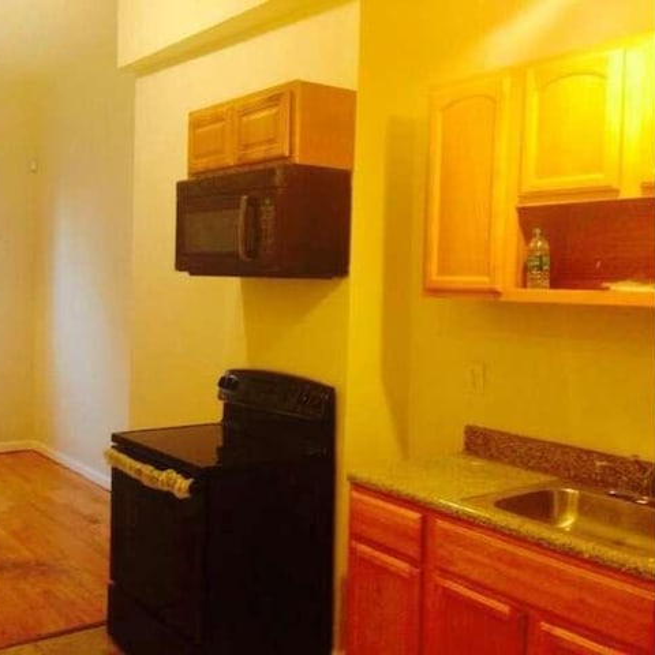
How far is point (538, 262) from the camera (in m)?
2.301
